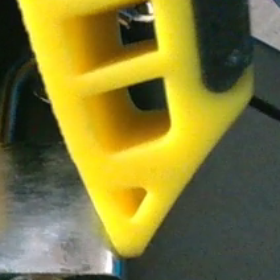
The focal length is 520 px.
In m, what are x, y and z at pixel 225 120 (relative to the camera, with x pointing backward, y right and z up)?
(-0.071, 0.011, 0.002)

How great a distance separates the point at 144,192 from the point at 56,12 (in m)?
0.033

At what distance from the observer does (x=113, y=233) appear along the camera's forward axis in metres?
0.083

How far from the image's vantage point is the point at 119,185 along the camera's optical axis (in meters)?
0.077

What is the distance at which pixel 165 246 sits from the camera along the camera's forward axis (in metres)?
0.114

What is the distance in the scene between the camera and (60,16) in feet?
0.202

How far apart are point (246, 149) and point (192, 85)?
59 mm

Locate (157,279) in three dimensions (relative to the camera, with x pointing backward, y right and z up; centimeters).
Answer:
(-11.2, 0.4, -3.0)

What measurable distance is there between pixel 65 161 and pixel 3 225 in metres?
0.016

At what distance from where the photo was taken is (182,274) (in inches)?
4.48

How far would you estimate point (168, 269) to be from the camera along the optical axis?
0.113 metres

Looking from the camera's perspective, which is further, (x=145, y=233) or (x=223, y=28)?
(x=145, y=233)

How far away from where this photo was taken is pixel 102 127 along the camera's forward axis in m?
0.072

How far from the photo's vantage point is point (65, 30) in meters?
0.063

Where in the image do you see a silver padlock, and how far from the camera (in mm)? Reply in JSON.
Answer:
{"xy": [34, 222], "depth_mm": 87}
